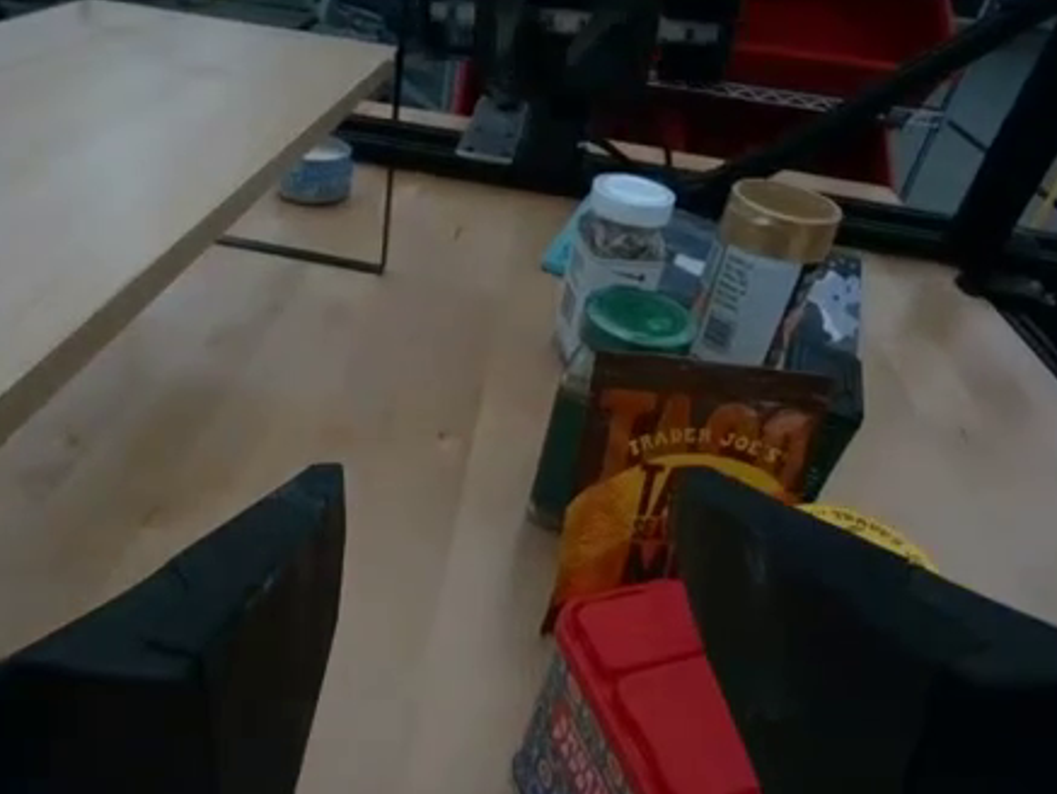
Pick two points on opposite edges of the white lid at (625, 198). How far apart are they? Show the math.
Actual size: about 4.1 cm
Endpoints: (594, 188), (670, 213)
Apparent size = sqrt((670 - 594)^2 + (213 - 188)^2) = 80 px
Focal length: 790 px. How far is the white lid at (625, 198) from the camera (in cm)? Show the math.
Distance = focal length * actual size / apparent size = 790 * 4.1 / 80 = 40.5 cm
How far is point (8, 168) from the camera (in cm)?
26.0
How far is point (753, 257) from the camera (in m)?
0.415
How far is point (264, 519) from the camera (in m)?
0.087
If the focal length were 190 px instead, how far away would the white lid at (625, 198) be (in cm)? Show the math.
Distance = focal length * actual size / apparent size = 190 * 4.1 / 80 = 9.7 cm
